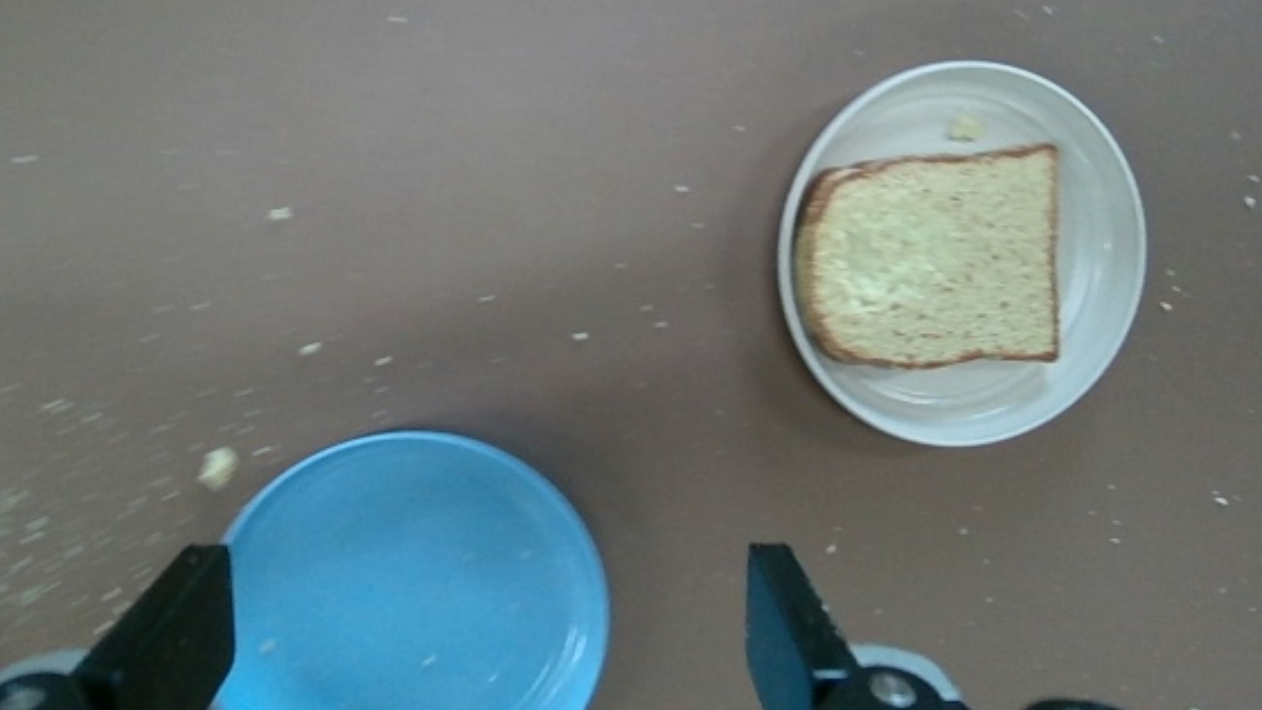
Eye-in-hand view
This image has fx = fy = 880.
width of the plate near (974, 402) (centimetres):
19.5
